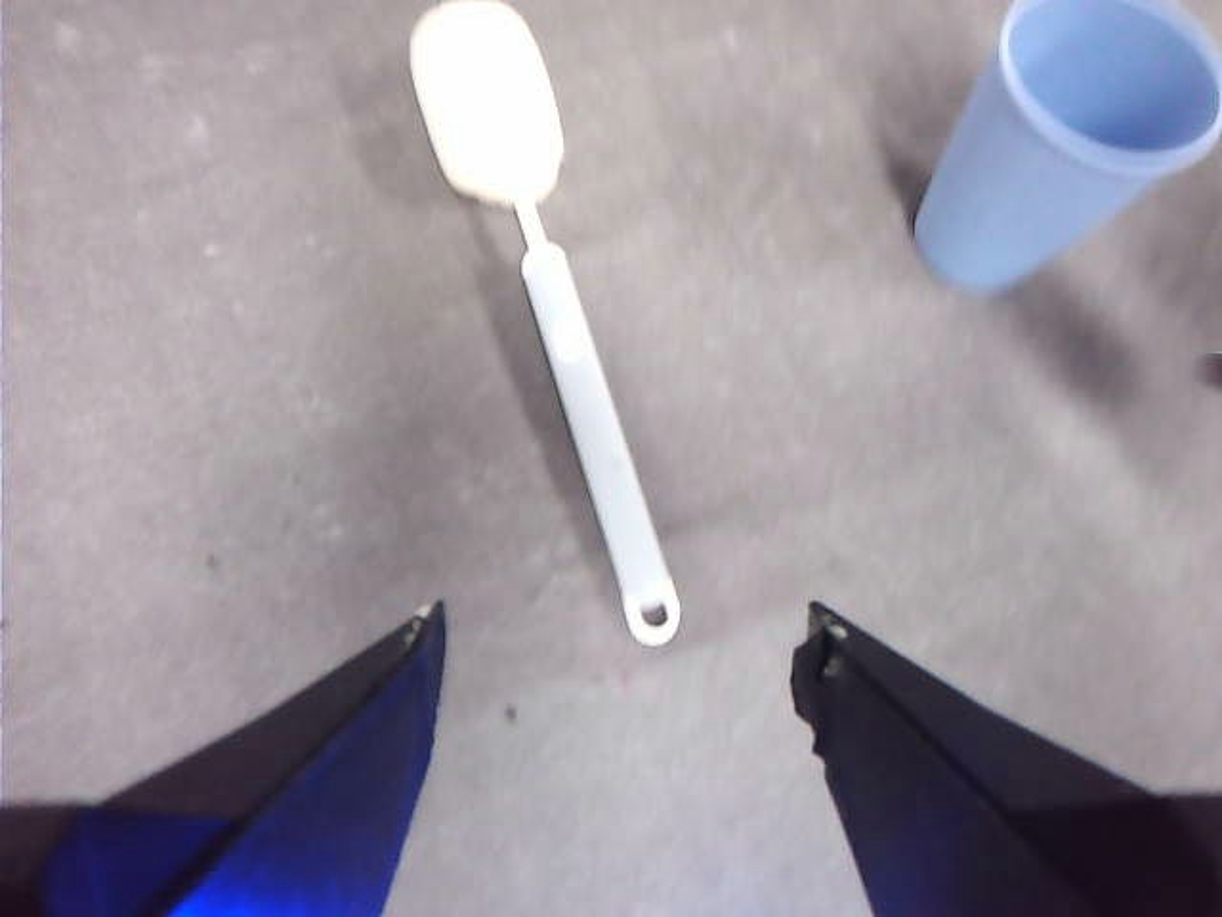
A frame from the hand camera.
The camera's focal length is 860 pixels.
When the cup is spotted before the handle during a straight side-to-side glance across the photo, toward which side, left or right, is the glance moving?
Left.

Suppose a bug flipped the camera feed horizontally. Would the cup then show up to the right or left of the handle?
Left.

